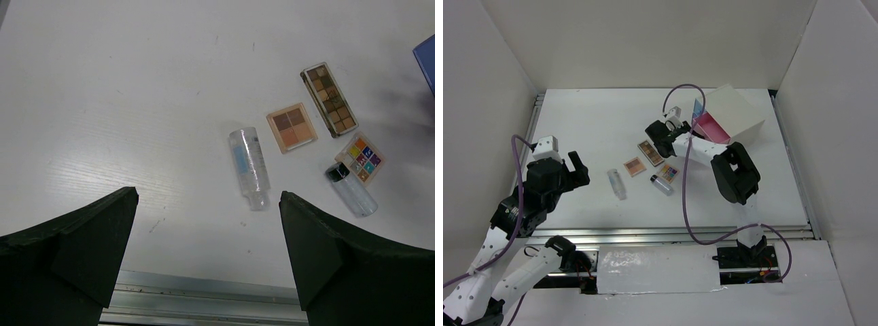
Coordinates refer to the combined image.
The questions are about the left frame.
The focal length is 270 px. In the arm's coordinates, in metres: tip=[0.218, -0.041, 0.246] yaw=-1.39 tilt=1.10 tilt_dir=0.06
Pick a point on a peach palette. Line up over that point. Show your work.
Peach palette: at (292, 128)
Where the gripper would land: (176, 209)
Offset right in the picture ~ 0.182 m
Offset up in the picture ~ 0.132 m
Picture right, in the arm's axes = (cos(yaw), sin(yaw)) = (cos(-1.39), sin(-1.39)) = (0.180, -0.984)
Picture up, in the arm's axes = (-sin(yaw), cos(yaw)) = (0.984, 0.180)
Move = offset right * picture right + offset up * picture up = 0.182 * (0.180, -0.984) + 0.132 * (0.984, 0.180) = (0.163, -0.155) m
Goal = tip + move = (0.218, -0.041) + (0.163, -0.155) = (0.381, -0.196) m
Distance to move = sqrt(0.163**2 + (-0.155)**2) = 0.225 m
Lined up before the move (within 0.02 m)? 0.225 >= 0.02, so no
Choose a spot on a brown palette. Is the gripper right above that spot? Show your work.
Brown palette: at (330, 100)
Where the gripper would land: (176, 209)
Offset right in the picture ~ 0.255 m
Offset up in the picture ~ 0.189 m
Picture right, in the arm's axes = (cos(yaw), sin(yaw)) = (cos(-1.39), sin(-1.39)) = (0.180, -0.984)
Picture up, in the arm's axes = (-sin(yaw), cos(yaw)) = (0.984, 0.180)
Move = offset right * picture right + offset up * picture up = 0.255 * (0.180, -0.984) + 0.189 * (0.984, 0.180) = (0.232, -0.217) m
Goal = tip + move = (0.218, -0.041) + (0.232, -0.217) = (0.450, -0.258) m
Distance to move = sqrt(0.232**2 + (-0.217)**2) = 0.318 m
Lined up (within 0.02 m)? 0.318 >= 0.02, so no
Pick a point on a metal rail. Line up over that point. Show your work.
Metal rail: at (204, 308)
Where the gripper would land: (176, 209)
Offset right in the picture ~ 0.043 m
Offset up in the picture ~ -0.136 m
Picture right, in the arm's axes = (cos(yaw), sin(yaw)) = (cos(-1.39), sin(-1.39)) = (0.180, -0.984)
Picture up, in the arm's axes = (-sin(yaw), cos(yaw)) = (0.984, 0.180)
Move = offset right * picture right + offset up * picture up = 0.043 * (0.180, -0.984) + (-0.136) * (0.984, 0.180) = (-0.126, -0.067) m
Goal = tip + move = (0.218, -0.041) + (-0.126, -0.067) = (0.092, -0.108) m
Distance to move = sqrt((-0.126)**2 + (-0.067)**2) = 0.143 m
Lined up before the move (within 0.02 m)? 0.143 >= 0.02, so no
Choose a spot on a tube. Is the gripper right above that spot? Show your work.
Tube: at (251, 166)
Where the gripper would land: (176, 209)
Offset right in the picture ~ 0.100 m
Offset up in the picture ~ 0.060 m
Picture right, in the arm's axes = (cos(yaw), sin(yaw)) = (cos(-1.39), sin(-1.39)) = (0.180, -0.984)
Picture up, in the arm's axes = (-sin(yaw), cos(yaw)) = (0.984, 0.180)
Move = offset right * picture right + offset up * picture up = 0.100 * (0.180, -0.984) + 0.060 * (0.984, 0.180) = (0.077, -0.088) m
Goal = tip + move = (0.218, -0.041) + (0.077, -0.088) = (0.295, -0.129) m
Distance to move = sqrt(0.077**2 + (-0.088)**2) = 0.117 m
Lined up (within 0.02 m)? 0.117 >= 0.02, so no
